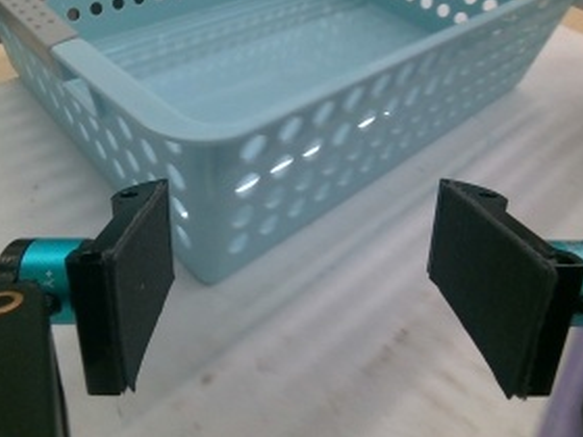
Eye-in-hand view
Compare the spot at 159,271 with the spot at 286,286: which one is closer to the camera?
The spot at 159,271 is closest.
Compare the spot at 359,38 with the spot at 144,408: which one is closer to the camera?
The spot at 144,408 is closest.
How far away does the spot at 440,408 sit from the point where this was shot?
The spot at 440,408 sits about 16.2 centimetres away.
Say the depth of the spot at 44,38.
The camera is 15.7 centimetres from the spot at 44,38.
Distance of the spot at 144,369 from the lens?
I'd estimate 15.5 centimetres.
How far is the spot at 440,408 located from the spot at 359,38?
About 26.6 centimetres.
